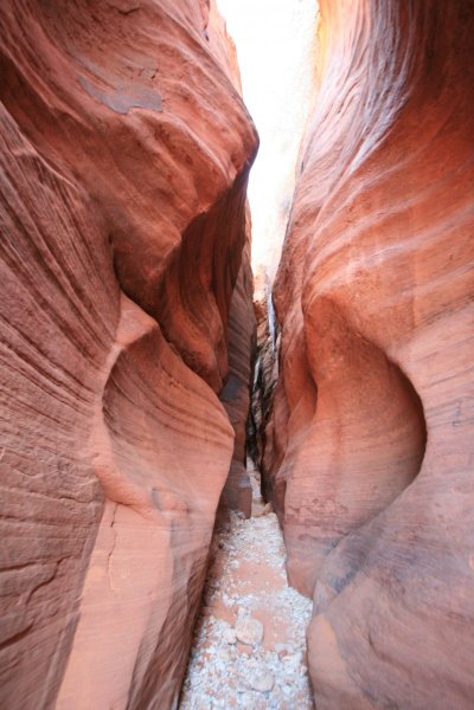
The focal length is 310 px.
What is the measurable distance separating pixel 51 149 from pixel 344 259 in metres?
2.82

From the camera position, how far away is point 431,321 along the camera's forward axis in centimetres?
261

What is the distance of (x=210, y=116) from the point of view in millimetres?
3346

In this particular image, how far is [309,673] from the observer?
6.68ft

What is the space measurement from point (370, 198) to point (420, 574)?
338cm

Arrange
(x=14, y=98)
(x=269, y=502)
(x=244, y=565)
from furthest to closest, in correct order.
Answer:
(x=269, y=502) → (x=244, y=565) → (x=14, y=98)

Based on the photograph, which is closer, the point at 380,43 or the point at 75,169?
the point at 75,169

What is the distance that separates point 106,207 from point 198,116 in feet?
5.06

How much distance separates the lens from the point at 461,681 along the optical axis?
1.45 meters

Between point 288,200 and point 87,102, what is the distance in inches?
563

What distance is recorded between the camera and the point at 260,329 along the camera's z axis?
12.9 metres

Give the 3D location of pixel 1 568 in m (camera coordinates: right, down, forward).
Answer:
(-0.93, 0.84, 1.24)

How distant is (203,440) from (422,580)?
7.97 feet

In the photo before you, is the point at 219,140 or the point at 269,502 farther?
the point at 269,502

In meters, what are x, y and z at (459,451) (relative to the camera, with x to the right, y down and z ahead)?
(1.40, 0.61, 1.99)

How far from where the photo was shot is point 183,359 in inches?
153

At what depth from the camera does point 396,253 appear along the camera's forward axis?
3.02 m

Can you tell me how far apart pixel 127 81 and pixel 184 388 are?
2.97 meters

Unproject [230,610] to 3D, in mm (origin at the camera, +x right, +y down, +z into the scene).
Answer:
(-60, 2361, 2910)

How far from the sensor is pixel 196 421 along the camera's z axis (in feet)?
12.0

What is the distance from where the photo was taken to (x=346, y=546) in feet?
9.06

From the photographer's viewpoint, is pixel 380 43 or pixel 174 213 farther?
pixel 380 43

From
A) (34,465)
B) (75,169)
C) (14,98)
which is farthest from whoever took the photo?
(75,169)
